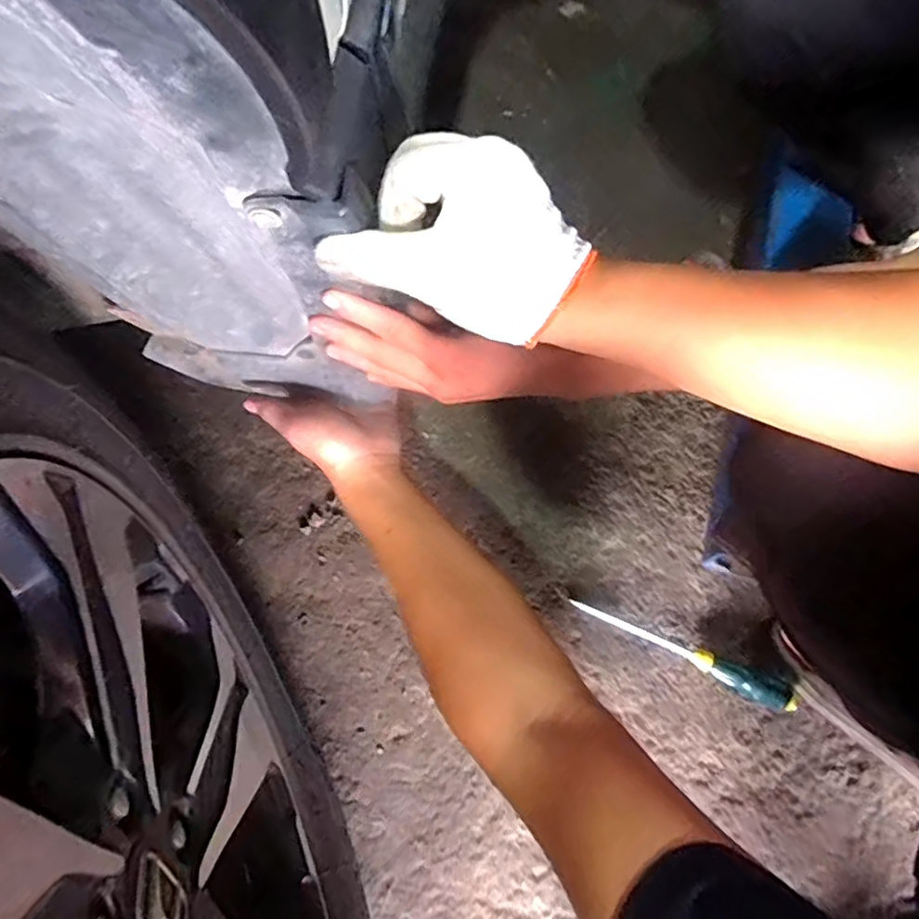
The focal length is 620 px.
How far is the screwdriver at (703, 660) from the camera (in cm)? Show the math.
Edges: (570, 604), (797, 697)
Real size across the line of sight ≈ 26.1 cm
Apparent size = √((797 − 570)² + (697 − 604)²) = 245 px
Depth = focal length × real size ÷ apparent size = 620 × 26.1 ÷ 245 = 66.0 cm
